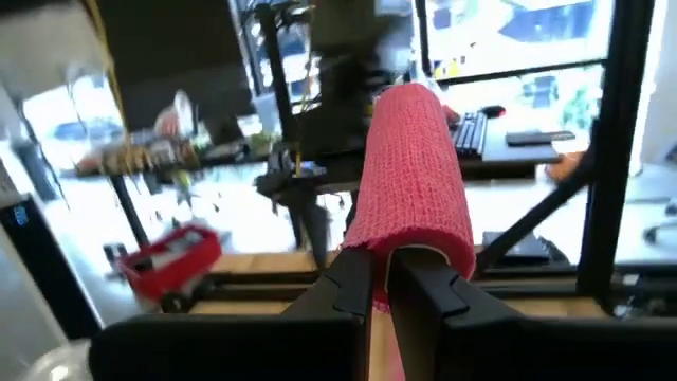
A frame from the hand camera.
Tell me the distance from the viewpoint to pixel column 129, row 170. Report lengths in feet. Number only.
=> 7.2
Which is the more faraway one, pixel column 232, row 243 or pixel column 241, row 142?
=> pixel column 232, row 243
How far does pixel column 83, row 120 sit from pixel column 485, row 76? Report lengths in feet. Number only.
=> 13.8
Looking at this photo, would you say pixel column 196, row 165 is nearer to the camera than pixel column 83, row 120? Return a boolean.
=> True
What's the spatial distance between pixel column 129, row 170 and pixel column 241, row 142? Report lengths in feet. Number only.
=> 2.4
How far is pixel column 232, row 243 from pixel column 196, row 165? Report lengths in feet. Number only.
=> 2.9
what depth is pixel column 485, row 76 at
Report lengths in feet. Number only.
=> 10.5
Estimate depth: pixel column 119, row 100. Report lengths in feet. Number only.
=> 11.5
